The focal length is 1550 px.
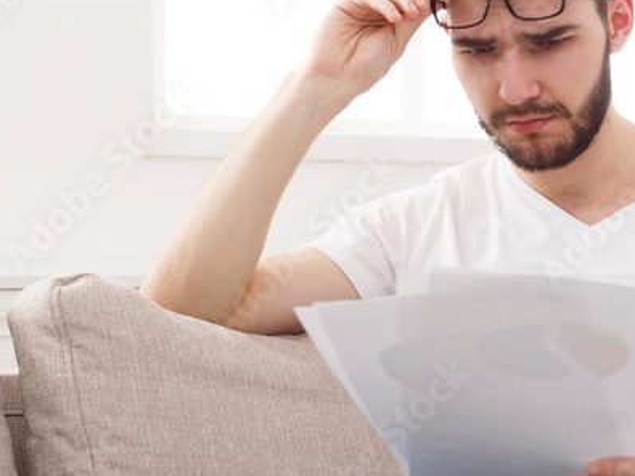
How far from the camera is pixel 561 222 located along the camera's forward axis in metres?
1.66

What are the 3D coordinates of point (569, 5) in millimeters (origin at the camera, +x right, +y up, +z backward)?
(270, 249, -1645)

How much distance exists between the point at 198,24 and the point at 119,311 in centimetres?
135

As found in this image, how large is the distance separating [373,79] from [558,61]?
0.83ft

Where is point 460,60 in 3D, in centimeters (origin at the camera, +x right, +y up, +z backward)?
(16, 19, -168)

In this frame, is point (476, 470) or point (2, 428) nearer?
point (476, 470)

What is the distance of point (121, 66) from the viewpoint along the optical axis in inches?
103

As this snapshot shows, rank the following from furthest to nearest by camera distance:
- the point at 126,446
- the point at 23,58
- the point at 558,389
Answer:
1. the point at 23,58
2. the point at 126,446
3. the point at 558,389

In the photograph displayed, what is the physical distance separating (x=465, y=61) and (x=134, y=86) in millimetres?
1055

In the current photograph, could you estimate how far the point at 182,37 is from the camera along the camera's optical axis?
2.90m

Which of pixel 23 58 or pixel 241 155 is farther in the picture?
pixel 23 58

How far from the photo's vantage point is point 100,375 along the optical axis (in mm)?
1606

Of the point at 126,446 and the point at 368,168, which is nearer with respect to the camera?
the point at 126,446

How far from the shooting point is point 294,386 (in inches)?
66.4

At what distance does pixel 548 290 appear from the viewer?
1119 millimetres

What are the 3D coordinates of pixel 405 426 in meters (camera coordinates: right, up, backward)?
(0.07, -0.15, -1.24)

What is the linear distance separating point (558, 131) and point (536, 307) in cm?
56

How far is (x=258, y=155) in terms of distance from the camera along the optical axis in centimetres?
175

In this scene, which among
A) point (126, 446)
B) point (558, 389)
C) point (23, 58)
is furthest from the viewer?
point (23, 58)

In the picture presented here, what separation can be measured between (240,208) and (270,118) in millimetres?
124

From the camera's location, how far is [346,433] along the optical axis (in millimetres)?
1678

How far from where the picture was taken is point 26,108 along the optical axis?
2.56 metres

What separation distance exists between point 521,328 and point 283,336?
656 mm
